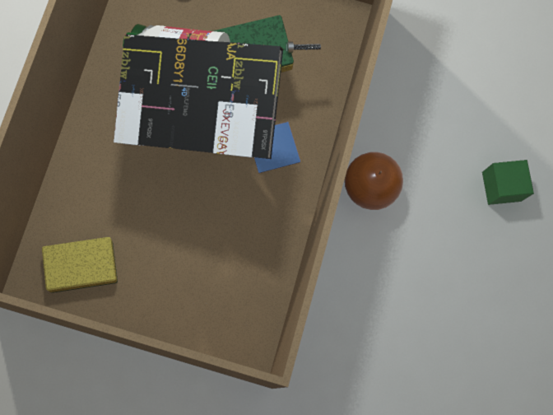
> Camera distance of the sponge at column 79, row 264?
42.4 inches.
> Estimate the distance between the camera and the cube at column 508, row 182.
44.8 inches.
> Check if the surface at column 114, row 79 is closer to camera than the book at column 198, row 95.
No.
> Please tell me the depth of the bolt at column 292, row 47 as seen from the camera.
42.2 inches.
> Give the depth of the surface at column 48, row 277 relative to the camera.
42.1 inches.
